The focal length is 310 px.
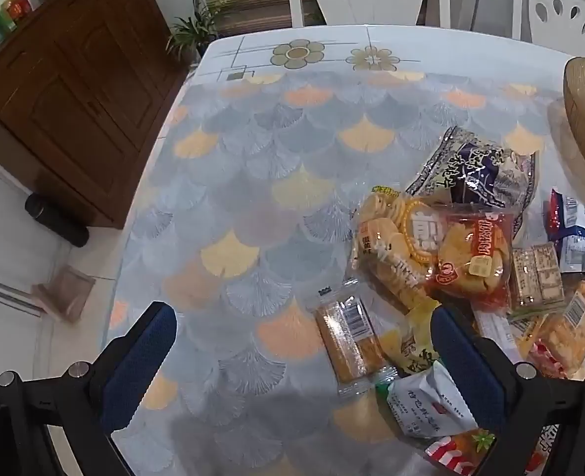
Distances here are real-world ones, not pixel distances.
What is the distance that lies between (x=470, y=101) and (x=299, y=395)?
1.192 ft

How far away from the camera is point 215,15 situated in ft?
4.397

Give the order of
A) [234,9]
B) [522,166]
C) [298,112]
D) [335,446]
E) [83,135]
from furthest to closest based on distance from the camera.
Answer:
[234,9] > [83,135] > [298,112] > [522,166] > [335,446]

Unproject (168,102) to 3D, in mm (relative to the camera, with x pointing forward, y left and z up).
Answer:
(1479, 700, 742)

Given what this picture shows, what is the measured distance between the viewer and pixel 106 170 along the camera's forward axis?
108.9cm

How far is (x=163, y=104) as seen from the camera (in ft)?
4.706

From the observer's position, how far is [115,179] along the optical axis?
1.152m

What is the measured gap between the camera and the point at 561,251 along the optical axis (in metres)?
0.193

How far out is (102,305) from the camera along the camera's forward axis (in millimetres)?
1100

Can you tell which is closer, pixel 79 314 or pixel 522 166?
pixel 522 166

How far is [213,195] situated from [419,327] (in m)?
0.224

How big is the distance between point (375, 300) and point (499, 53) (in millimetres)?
459

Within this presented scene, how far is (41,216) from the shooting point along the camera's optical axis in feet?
3.165

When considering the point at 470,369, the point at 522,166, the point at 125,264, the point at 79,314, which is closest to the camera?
the point at 470,369

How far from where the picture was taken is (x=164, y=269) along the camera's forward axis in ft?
0.901

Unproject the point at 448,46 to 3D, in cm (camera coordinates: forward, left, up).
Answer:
(36.2, -24.4, 29.6)

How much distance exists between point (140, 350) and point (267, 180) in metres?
0.234

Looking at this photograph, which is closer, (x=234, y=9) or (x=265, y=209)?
(x=265, y=209)

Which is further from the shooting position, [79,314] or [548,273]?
[79,314]

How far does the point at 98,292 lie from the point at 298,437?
1.264 m

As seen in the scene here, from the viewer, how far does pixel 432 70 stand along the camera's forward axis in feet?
1.126

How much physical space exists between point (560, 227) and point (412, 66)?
0.950 ft

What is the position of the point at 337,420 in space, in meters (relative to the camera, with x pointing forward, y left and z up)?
(0.202, -0.033, -0.140)
